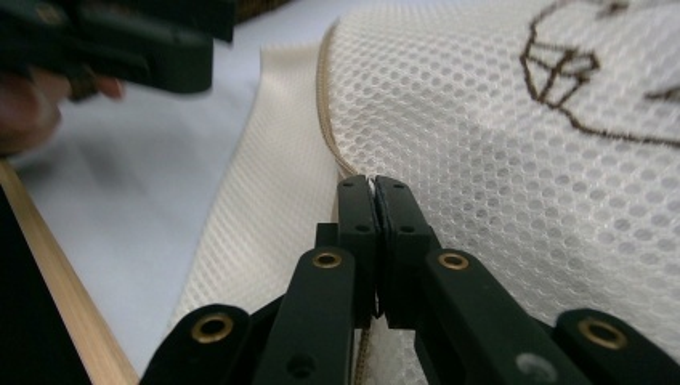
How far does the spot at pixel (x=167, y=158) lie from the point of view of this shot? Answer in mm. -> Around 216 millimeters
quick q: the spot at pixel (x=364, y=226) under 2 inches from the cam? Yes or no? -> No
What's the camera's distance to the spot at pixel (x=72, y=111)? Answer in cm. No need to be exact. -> Around 25 centimeters
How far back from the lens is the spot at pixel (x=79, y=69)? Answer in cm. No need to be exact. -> Around 12 centimeters
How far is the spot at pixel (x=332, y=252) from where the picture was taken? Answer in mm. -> Around 73 millimeters
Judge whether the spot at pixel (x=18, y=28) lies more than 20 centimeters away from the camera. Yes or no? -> No
